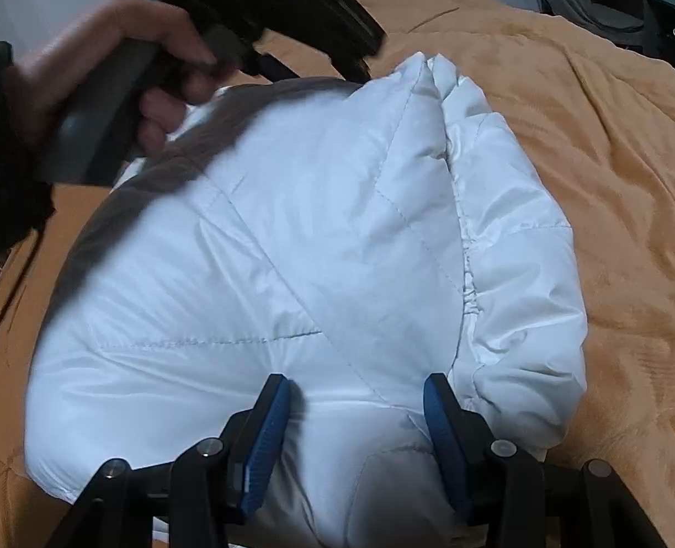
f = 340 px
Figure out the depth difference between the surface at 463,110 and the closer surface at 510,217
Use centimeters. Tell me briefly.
It's 2.4 cm farther away.
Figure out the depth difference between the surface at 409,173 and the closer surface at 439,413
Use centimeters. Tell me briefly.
It's 3.2 cm farther away.
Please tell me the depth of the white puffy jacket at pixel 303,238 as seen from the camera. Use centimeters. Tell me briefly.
That's 13.2 cm.
